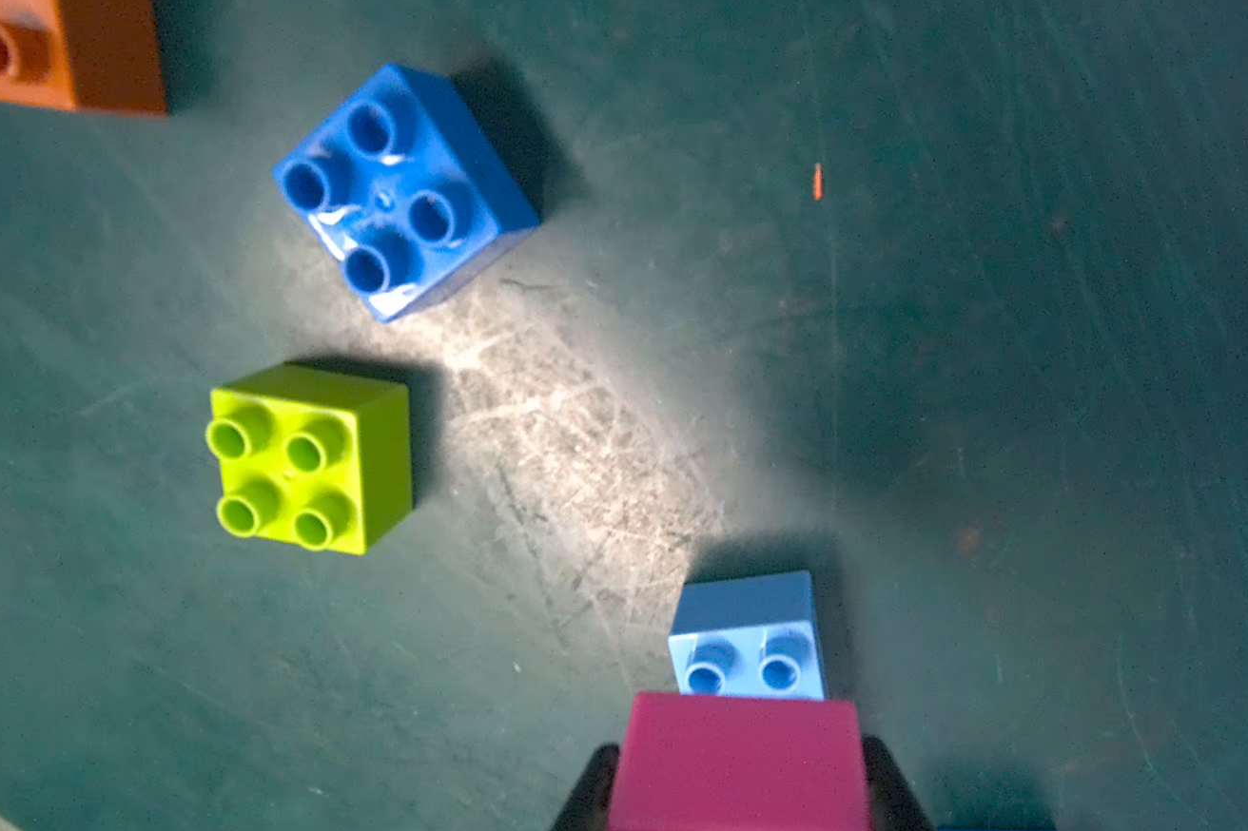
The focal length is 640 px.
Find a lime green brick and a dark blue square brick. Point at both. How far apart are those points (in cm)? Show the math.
Lime green brick: at (309, 438), depth ≈ 13.0 cm
Dark blue square brick: at (398, 184), depth ≈ 11.6 cm
Difference across the image ≈ 5.0 cm
Depth difference = 13.0 - 11.6 = 1.4 cm
Straight-line distance = √(difference across the image² + depth difference²) = √(5.0² + 1.4²) = 5.2 cm
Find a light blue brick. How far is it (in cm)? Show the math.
Location: (747, 632)
Edges: (669, 652), (817, 634)
Span in pixels = √((817 - 669)² + (652 - 634)²) = 149 px
Real span ≈ 3.2 cm
Depth = focal length · real span / span in pixels = 640 · 3.2 / 149 = 13.7 cm
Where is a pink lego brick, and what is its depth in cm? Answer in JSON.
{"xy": [740, 802], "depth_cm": 7.5}
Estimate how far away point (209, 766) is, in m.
0.191
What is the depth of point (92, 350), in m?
0.152
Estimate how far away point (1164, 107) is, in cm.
11.7
